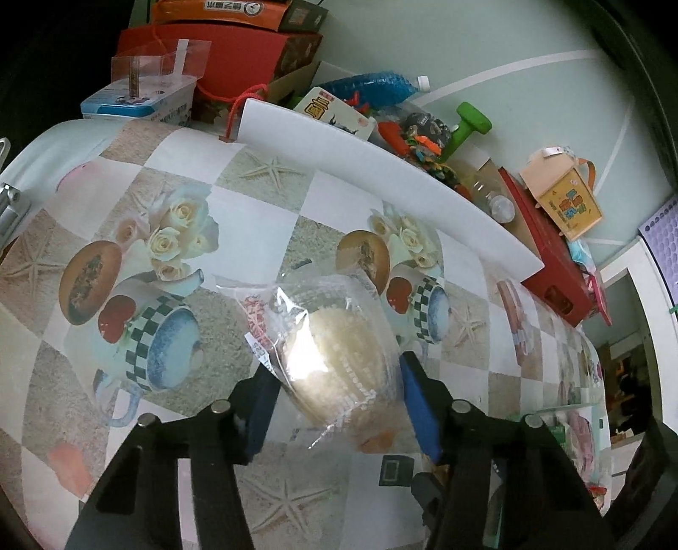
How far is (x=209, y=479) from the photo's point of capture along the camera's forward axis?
4.6cm

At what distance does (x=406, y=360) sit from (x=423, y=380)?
0.016m

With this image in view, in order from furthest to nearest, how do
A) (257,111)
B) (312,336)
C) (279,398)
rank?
(257,111), (279,398), (312,336)

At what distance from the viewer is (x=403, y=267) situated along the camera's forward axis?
0.184 metres

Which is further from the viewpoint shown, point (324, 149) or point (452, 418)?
point (324, 149)

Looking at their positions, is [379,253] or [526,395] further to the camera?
[526,395]

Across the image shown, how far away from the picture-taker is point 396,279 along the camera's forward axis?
178 mm

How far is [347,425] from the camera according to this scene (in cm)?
9.6

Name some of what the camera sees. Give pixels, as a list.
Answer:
- clear wrapper [335, 360]

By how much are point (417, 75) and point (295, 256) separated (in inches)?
18.11

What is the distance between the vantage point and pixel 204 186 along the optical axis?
0.472ft

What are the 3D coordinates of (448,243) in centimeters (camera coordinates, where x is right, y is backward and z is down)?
(10.5, -22.7, -4.5)

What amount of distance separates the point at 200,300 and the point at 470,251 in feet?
0.808

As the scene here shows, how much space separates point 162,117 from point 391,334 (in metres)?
0.334

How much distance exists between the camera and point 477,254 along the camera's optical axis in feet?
0.813

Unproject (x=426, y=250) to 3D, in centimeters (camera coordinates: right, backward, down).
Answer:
(7.2, -20.3, -3.3)

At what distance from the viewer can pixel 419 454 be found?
0.440 feet

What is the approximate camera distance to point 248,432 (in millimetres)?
69
